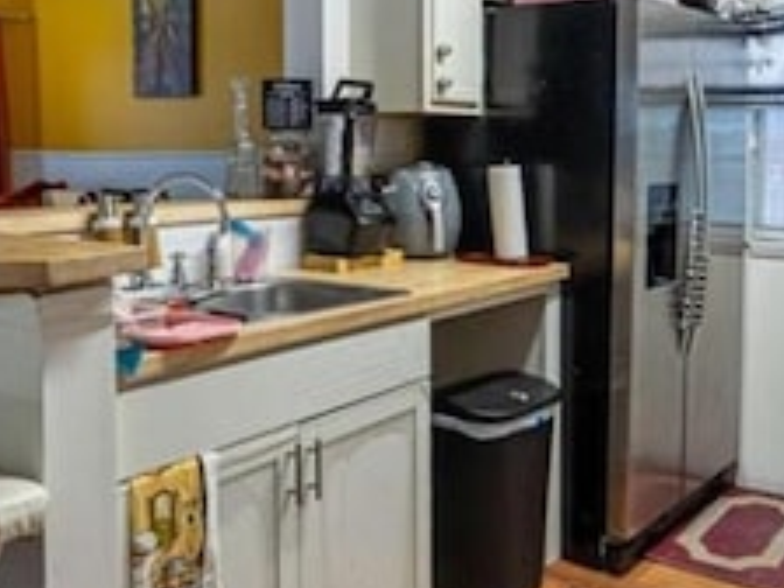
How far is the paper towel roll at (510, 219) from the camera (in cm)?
260.0
